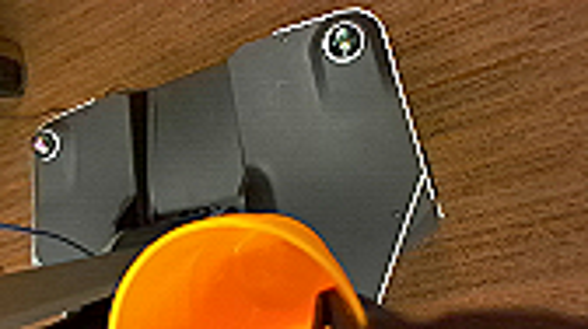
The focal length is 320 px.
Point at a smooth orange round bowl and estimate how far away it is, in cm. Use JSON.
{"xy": [236, 271], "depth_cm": 15.5}
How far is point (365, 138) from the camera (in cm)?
40.9
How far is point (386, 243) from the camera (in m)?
0.377
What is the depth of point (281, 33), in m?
0.462
